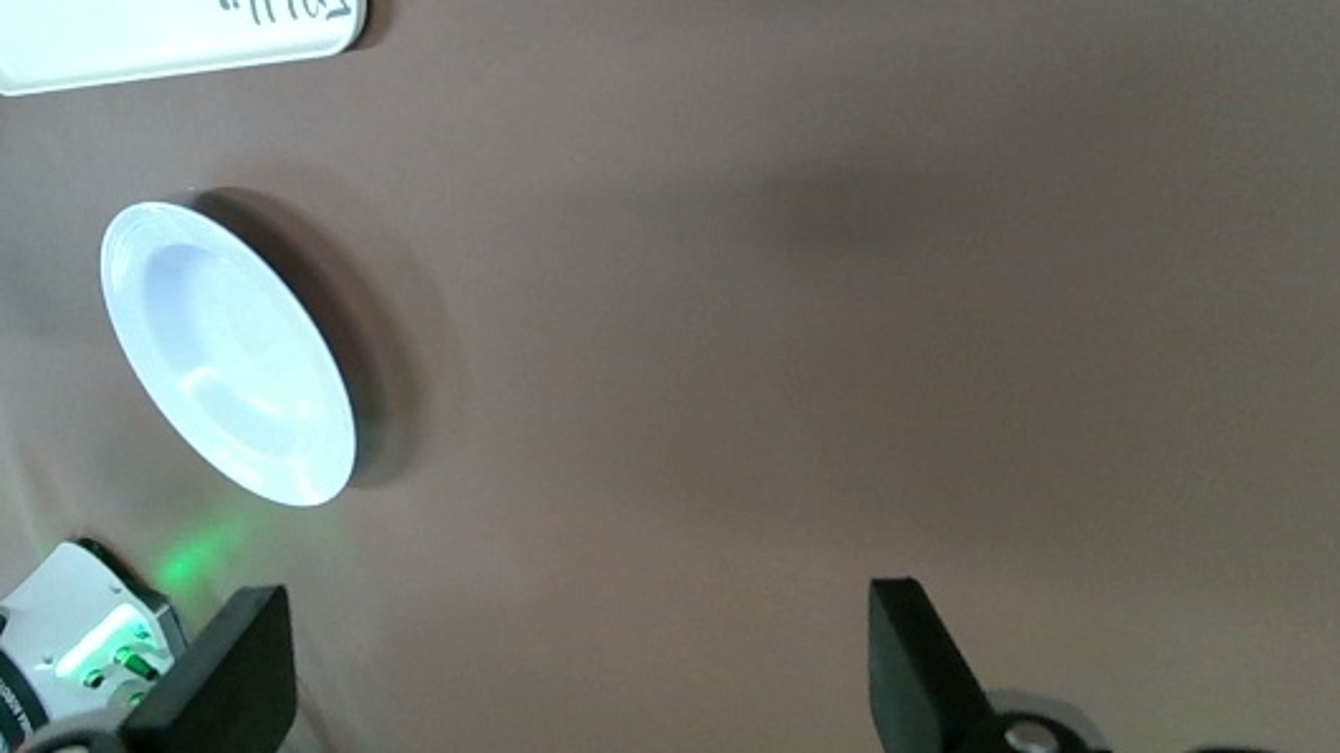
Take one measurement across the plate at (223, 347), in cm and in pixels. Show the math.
Physical span ≈ 21.7 cm
Opposite edges: (121, 212), (332, 493)
Span in the image = √((332 − 121)² + (493 − 212)²) = 351 px
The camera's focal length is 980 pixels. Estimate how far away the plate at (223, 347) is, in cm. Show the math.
Distance = focal length × physical span ÷ span in the image = 980 × 21.7 ÷ 351 = 60.6 cm
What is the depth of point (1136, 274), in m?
0.337
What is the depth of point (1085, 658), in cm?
41.9
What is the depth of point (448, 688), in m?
0.728
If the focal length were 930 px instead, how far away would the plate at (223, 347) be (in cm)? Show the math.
Distance = focal length × physical span ÷ span in the image = 930 × 21.7 ÷ 351 = 57.5 cm
